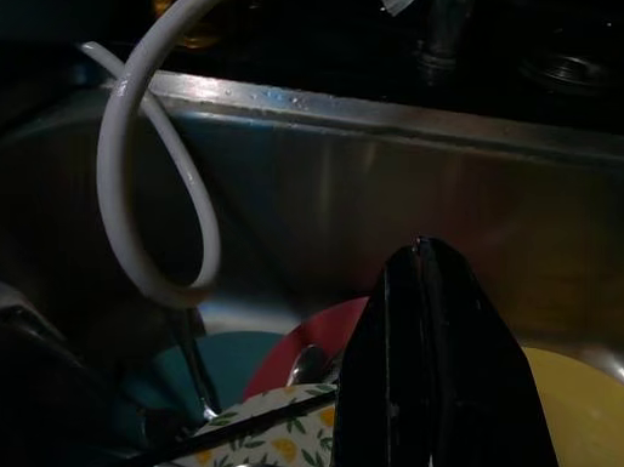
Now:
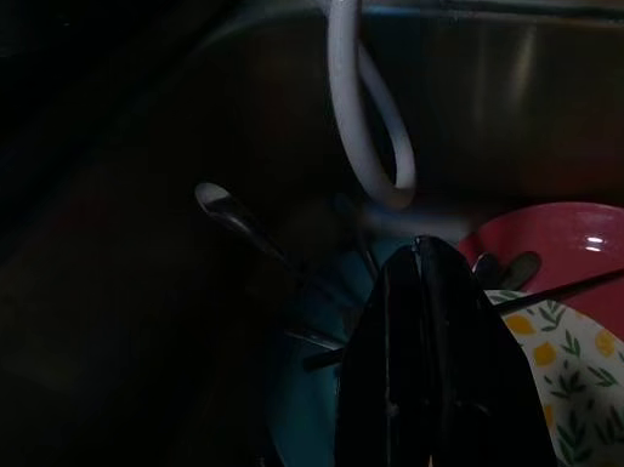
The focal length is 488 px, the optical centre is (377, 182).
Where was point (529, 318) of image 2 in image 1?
hidden
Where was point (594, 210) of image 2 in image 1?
hidden
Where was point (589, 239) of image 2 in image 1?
hidden
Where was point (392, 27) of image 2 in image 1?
[216, 132]
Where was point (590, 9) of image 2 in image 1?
[391, 127]
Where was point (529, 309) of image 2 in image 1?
hidden
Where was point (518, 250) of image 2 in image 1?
[343, 342]
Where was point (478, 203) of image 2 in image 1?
[308, 296]
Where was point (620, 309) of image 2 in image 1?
hidden
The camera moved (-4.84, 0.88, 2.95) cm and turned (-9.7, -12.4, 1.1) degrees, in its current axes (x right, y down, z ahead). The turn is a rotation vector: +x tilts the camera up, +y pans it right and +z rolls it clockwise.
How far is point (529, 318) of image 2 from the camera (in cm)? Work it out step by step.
Same point in image 1: hidden, so can't triangulate
Estimated depth ≈ 32.2 cm
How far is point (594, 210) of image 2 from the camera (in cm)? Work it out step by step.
Same point in image 1: hidden, so can't triangulate
Estimated depth ≈ 36.4 cm
